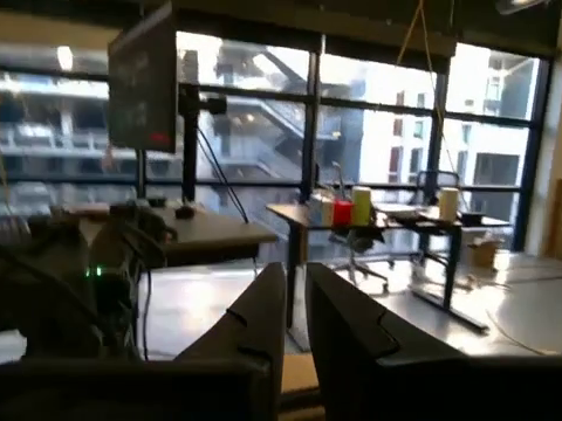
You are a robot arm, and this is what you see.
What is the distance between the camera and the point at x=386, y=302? 123.0 in
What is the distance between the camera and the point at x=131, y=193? 123.1 in
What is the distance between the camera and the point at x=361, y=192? 87.2 in
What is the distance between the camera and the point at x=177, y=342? 88.9 in
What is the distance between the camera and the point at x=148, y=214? 21.9 in
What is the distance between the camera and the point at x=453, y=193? 100.5 in
